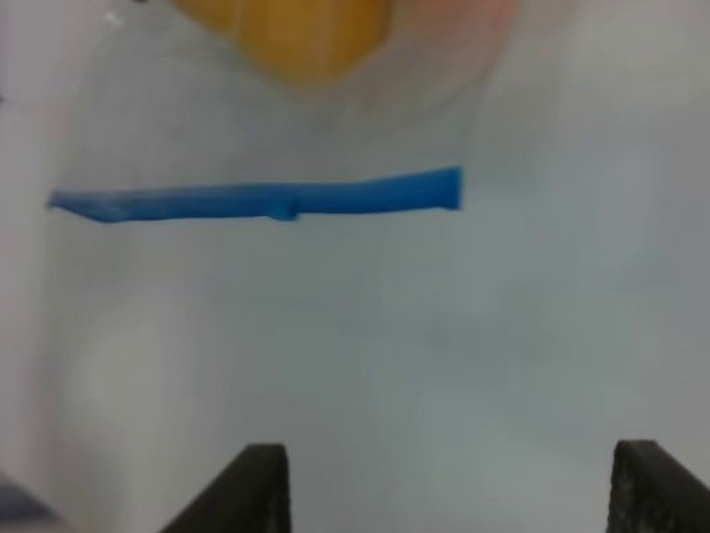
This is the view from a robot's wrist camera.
distance gripper fingertips→the bag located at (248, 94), in mm?
Answer:
348 mm
